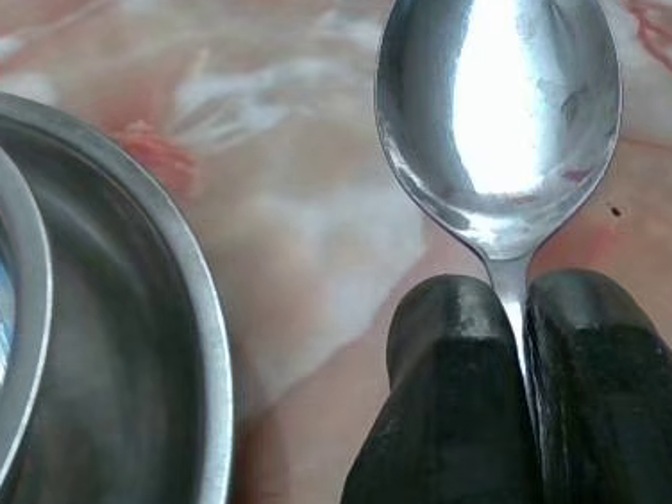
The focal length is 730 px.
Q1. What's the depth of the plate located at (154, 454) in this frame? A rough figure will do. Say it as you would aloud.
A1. one hundred thirty-five millimetres

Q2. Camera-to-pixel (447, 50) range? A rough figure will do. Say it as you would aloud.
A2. one hundred seventeen millimetres

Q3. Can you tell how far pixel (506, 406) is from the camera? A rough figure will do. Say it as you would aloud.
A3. sixty-seven millimetres

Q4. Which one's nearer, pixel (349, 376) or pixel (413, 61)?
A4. pixel (413, 61)

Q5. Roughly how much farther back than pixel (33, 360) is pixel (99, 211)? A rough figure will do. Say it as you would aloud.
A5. fifty-three millimetres

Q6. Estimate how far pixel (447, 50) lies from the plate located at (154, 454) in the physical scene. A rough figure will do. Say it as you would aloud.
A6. eighty-nine millimetres

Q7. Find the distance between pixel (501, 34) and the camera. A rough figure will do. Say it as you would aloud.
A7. one hundred sixteen millimetres

